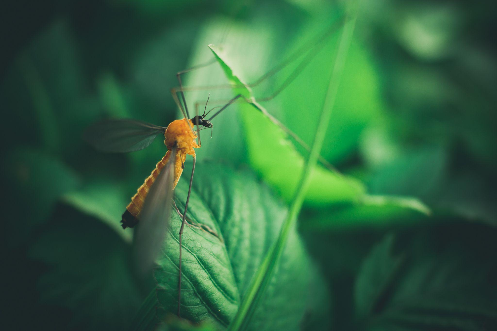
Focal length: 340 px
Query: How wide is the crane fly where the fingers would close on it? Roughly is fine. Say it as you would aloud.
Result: Forty-one millimetres.
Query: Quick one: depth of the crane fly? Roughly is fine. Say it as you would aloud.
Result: Forty-seven millimetres.
